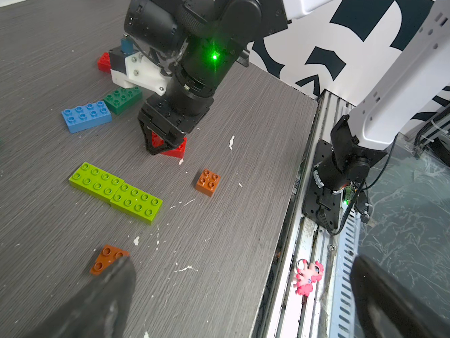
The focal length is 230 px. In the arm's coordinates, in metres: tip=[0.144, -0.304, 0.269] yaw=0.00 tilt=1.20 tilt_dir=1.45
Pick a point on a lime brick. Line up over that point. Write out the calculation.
Lime brick: at (91, 180)
Where the gripper would land: (177, 323)
Error right in the picture ≈ -0.148 m
Error up in the picture ≈ 0.149 m
Picture right, in the arm's axes = (cos(yaw), sin(yaw)) = (cos(0.00), sin(0.00)) = (1.000, 0.000)
Picture up, in the arm's axes = (-sin(yaw), cos(yaw)) = (0.000, 1.000)
Move = error right × picture right + error up × picture up = -0.148 × (1.000, 0.000) + 0.149 × (0.000, 1.000) = (-0.148, 0.149) m
Goal = tip + move = (0.144, -0.304) + (-0.148, 0.149) = (-0.004, -0.155) m
Length of the move = √((-0.148)² + 0.149²) = 0.210 m
Lined up to begin with (within 0.02 m)? 0.210 ≥ 0.02, so no
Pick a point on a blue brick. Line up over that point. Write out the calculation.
Blue brick: at (82, 118)
Where the gripper would land: (177, 323)
Error right in the picture ≈ -0.198 m
Error up in the picture ≈ 0.247 m
Picture right, in the arm's axes = (cos(yaw), sin(yaw)) = (cos(0.00), sin(0.00)) = (1.000, 0.000)
Picture up, in the arm's axes = (-sin(yaw), cos(yaw)) = (0.000, 1.000)
Move = error right × picture right + error up × picture up = -0.198 × (1.000, 0.000) + 0.247 × (0.000, 1.000) = (-0.198, 0.247) m
Goal = tip + move = (0.144, -0.304) + (-0.198, 0.247) = (-0.054, -0.057) m
Length of the move = √((-0.198)² + 0.247²) = 0.317 m
Lined up to begin with (within 0.02 m)? 0.317 ≥ 0.02, so no
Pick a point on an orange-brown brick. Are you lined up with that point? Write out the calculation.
Orange-brown brick: at (209, 180)
Where the gripper would land: (177, 323)
Error right in the picture ≈ 0.020 m
Error up in the picture ≈ 0.182 m
Picture right, in the arm's axes = (cos(yaw), sin(yaw)) = (cos(0.00), sin(0.00)) = (1.000, 0.000)
Picture up, in the arm's axes = (-sin(yaw), cos(yaw)) = (0.000, 1.000)
Move = error right × picture right + error up × picture up = 0.020 × (1.000, 0.000) + 0.182 × (0.000, 1.000) = (0.020, 0.182) m
Goal = tip + move = (0.144, -0.304) + (0.020, 0.182) = (0.164, -0.122) m
Length of the move = √(0.020² + 0.182²) = 0.183 m
Lined up (within 0.02 m)? 0.183 ≥ 0.02, so no
